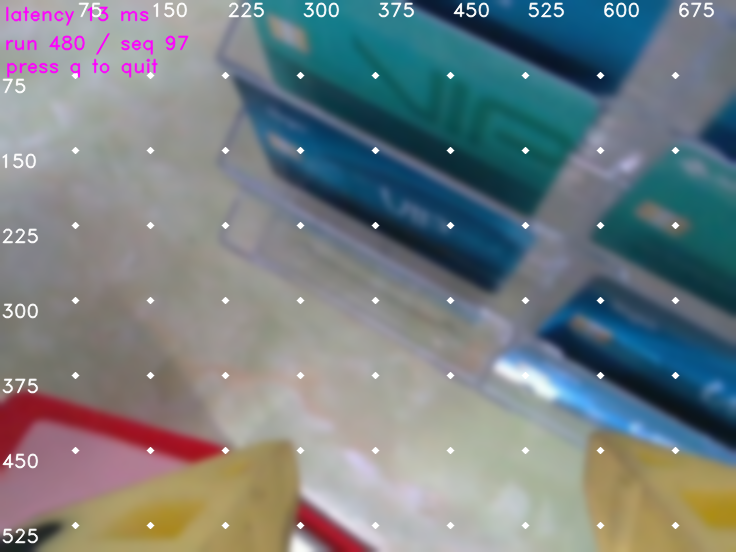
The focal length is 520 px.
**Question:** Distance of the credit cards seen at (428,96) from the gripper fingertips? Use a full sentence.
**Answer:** From the end effector fingertips to the credit cards seen at (428,96) it is 0.079 meters.

